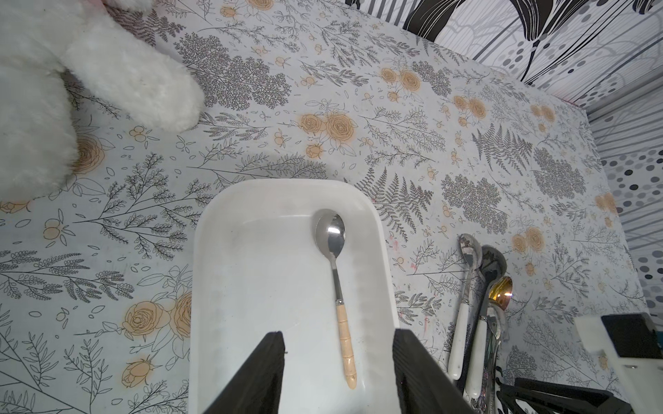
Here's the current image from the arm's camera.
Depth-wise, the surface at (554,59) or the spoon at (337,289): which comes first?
The spoon at (337,289).
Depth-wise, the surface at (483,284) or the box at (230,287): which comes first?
The box at (230,287).
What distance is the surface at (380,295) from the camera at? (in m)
0.224 metres.
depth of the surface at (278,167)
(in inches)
11.1 inches.
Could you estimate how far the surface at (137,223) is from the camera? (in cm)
22.3 centimetres.
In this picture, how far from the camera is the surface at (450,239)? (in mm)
334 millimetres.
